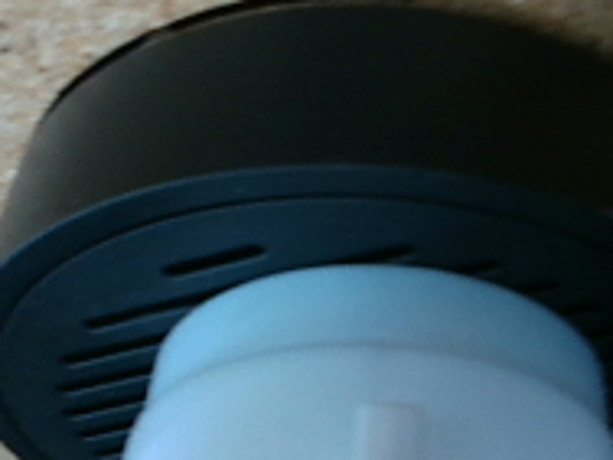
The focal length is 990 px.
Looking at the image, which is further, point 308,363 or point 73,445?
point 73,445

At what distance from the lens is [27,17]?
0.135 m

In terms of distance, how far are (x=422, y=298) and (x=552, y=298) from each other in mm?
17

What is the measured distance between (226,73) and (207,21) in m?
0.013

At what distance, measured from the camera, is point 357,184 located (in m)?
0.110

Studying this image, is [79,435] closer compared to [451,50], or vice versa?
[451,50]

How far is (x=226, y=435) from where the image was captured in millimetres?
112

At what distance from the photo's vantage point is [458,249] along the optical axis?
4.58 inches

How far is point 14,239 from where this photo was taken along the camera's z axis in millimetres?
127

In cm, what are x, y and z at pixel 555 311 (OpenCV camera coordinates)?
(3.2, 1.0, 12.4)

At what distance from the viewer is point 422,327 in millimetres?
116

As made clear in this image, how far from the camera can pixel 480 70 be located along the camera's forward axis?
11.7cm

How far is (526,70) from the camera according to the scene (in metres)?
0.119

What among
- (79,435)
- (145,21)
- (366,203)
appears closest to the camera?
(366,203)

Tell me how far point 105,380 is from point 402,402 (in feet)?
0.180

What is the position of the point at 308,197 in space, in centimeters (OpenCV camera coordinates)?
(0.0, -0.4, 11.2)

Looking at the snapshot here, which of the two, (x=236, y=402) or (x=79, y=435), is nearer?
(x=236, y=402)

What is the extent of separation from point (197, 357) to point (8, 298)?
0.026 m

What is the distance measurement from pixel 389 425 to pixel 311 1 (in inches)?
2.14

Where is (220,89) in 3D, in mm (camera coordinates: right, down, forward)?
(-10, -16, 120)

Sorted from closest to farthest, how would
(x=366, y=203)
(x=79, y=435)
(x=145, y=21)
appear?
(x=366, y=203) → (x=145, y=21) → (x=79, y=435)

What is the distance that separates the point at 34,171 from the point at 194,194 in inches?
1.28

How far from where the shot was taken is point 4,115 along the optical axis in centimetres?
15.0
